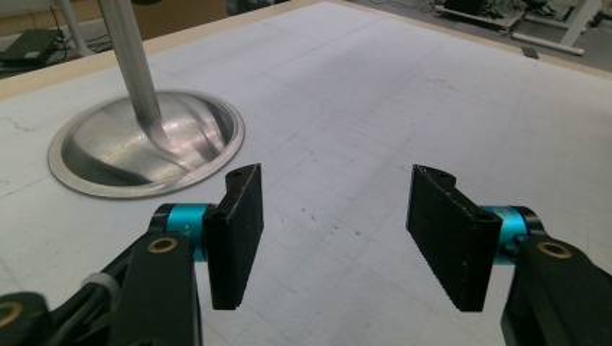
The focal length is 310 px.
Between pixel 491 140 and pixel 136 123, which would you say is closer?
pixel 136 123

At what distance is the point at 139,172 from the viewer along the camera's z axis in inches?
8.84

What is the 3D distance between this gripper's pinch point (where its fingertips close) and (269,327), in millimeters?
87

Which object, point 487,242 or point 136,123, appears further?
point 136,123

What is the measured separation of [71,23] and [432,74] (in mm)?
1893

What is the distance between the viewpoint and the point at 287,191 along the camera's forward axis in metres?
0.227

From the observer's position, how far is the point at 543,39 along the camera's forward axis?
2.339 metres

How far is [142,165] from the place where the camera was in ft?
0.753

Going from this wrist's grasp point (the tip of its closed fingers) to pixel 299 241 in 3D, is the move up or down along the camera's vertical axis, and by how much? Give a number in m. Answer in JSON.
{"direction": "down", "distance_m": 0.035}

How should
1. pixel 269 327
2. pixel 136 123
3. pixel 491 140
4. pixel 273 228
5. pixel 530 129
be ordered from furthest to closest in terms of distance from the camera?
pixel 530 129 > pixel 491 140 > pixel 136 123 > pixel 273 228 > pixel 269 327

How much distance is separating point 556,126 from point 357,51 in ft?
0.817

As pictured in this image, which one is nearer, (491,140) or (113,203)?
(113,203)

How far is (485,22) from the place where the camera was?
230.0 cm

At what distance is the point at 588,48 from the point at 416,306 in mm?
3180

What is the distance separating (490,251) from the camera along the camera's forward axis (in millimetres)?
64

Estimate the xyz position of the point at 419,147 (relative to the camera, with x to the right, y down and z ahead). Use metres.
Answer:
(0.100, -0.023, 0.278)

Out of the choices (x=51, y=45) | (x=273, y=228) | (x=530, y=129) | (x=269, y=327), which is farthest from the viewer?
(x=51, y=45)

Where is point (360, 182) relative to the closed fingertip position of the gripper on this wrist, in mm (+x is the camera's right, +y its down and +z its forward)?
(31, 0, 126)

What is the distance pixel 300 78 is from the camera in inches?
14.09

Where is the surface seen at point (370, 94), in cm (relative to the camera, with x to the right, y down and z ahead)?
(7.0, -8.6, 34.2)

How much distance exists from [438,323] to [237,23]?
1.540 feet

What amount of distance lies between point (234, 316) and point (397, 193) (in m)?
0.141

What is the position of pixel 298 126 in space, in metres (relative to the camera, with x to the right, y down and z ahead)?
(-0.008, -0.043, 0.287)

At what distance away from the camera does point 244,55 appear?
15.42 inches

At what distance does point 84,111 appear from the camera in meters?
0.274

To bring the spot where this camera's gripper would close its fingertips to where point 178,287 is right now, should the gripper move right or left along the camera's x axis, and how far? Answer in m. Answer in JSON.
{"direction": "left", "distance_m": 0.031}

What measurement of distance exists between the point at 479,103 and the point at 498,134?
0.061 meters
